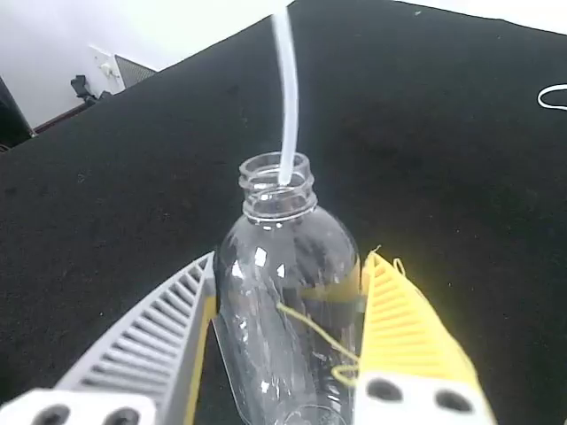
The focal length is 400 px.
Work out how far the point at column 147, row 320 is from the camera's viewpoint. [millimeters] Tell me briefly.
About 98 mm from the camera.

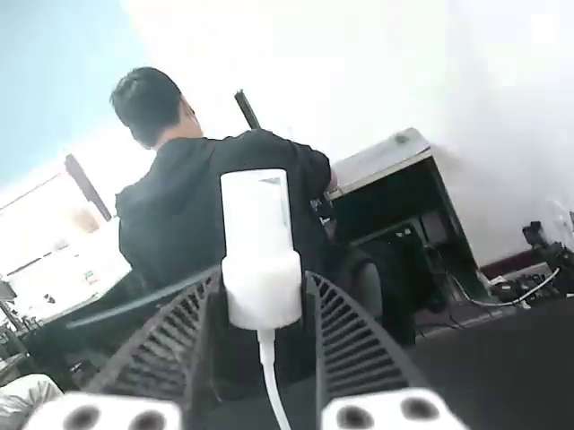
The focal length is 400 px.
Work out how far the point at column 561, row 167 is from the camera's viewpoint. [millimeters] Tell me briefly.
About 1395 mm from the camera.

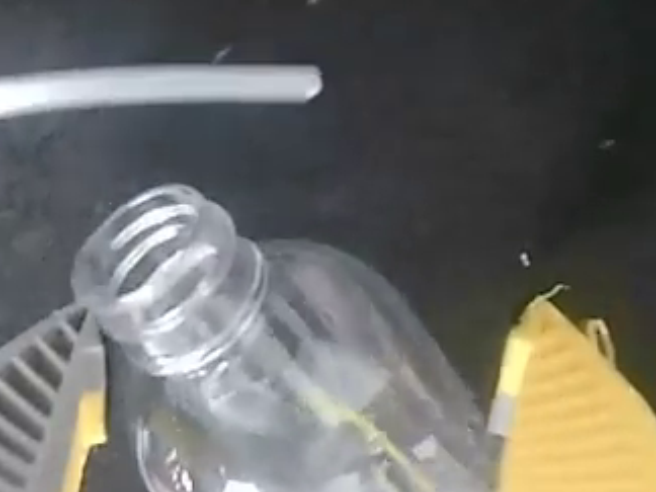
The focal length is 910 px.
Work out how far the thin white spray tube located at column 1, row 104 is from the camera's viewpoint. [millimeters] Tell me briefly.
About 132 mm from the camera.

